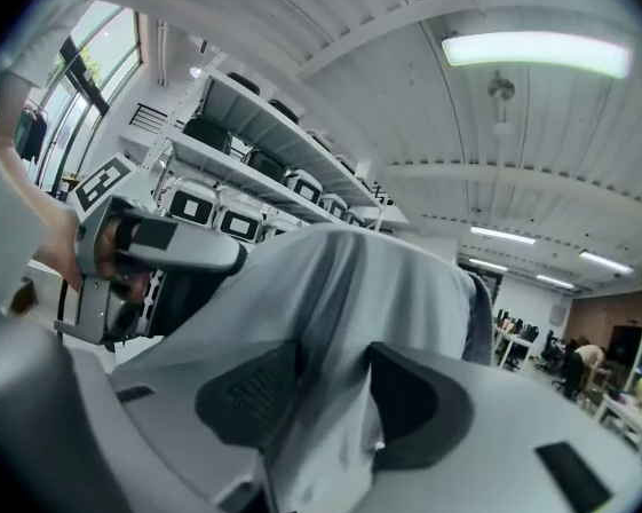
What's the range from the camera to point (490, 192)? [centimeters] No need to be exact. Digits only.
187
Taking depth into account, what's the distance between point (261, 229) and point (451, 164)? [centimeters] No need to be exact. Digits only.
254
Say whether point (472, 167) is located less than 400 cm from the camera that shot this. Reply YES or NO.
YES
